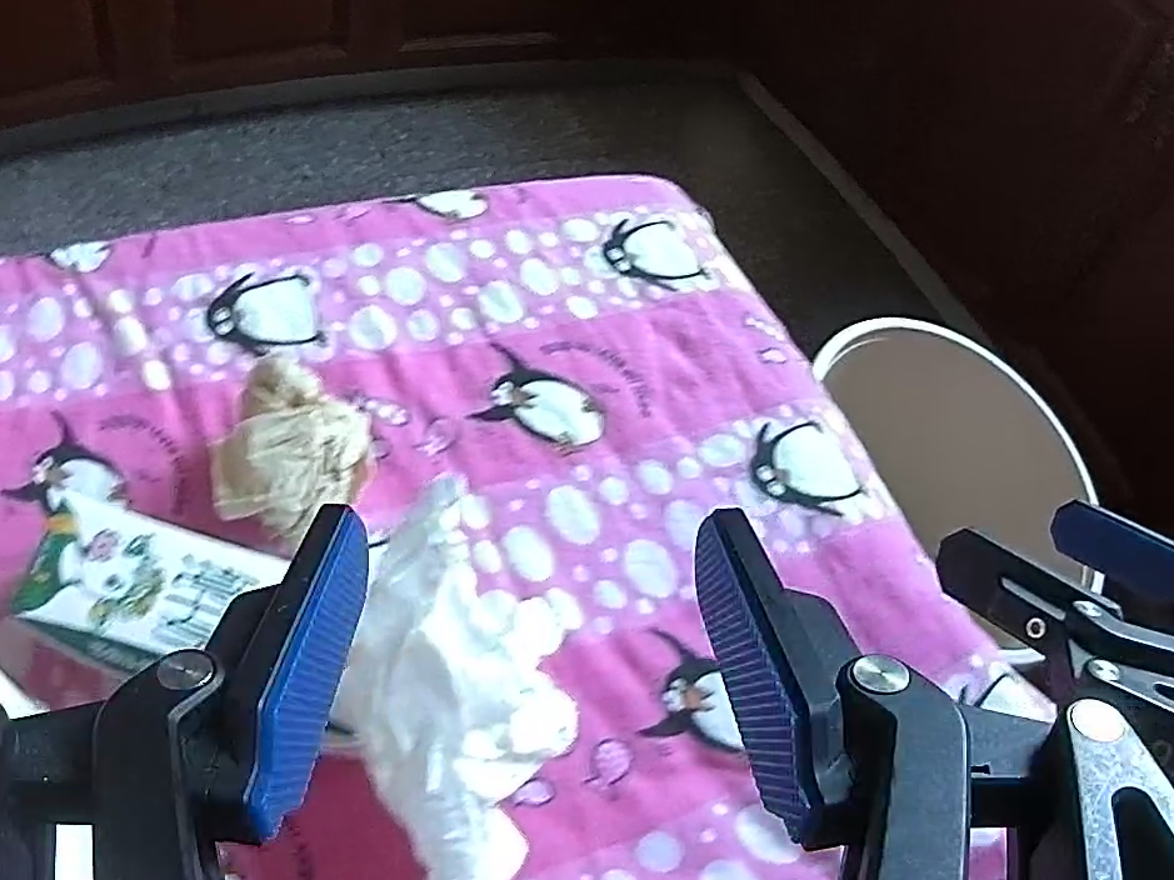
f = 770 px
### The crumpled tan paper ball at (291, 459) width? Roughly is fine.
5 cm

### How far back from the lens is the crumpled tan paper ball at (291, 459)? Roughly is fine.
24 cm

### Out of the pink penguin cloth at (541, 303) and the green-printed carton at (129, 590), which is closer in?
the green-printed carton

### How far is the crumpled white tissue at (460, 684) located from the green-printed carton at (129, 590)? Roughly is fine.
11 cm

